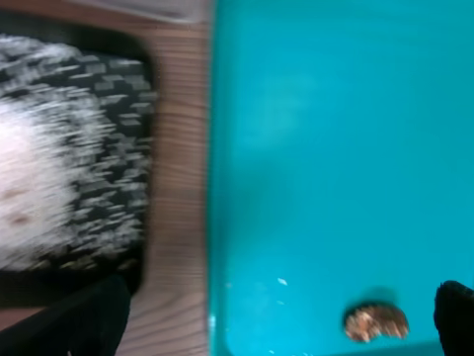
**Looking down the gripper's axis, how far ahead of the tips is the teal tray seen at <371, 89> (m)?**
0.222 m

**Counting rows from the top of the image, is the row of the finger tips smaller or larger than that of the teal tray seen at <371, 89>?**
larger

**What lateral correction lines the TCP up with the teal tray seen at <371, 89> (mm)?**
right: 79 mm

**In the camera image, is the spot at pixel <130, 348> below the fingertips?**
yes

